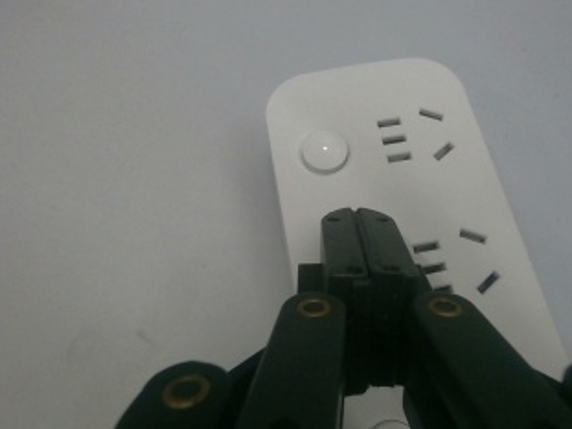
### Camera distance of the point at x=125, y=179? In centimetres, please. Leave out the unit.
15.9

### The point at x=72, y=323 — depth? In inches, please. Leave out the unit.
5.5

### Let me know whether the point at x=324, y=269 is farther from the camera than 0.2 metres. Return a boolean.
False

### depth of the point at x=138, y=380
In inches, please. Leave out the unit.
5.2

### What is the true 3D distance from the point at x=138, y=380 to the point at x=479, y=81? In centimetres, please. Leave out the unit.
17.6

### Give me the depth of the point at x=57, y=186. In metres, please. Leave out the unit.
0.159

